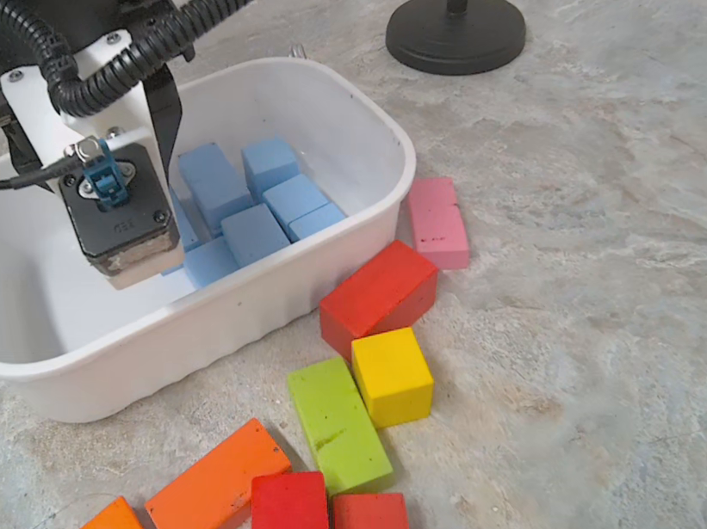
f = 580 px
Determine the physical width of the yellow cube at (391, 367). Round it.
About 3 centimeters, judging by the image.

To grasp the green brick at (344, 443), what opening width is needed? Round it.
3 centimeters or so.

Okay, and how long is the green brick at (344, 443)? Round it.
It's 6 centimeters long.

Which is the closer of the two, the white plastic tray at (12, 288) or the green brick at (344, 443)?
The green brick is the nearer one.

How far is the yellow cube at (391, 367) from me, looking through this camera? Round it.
Close to 27 centimeters.

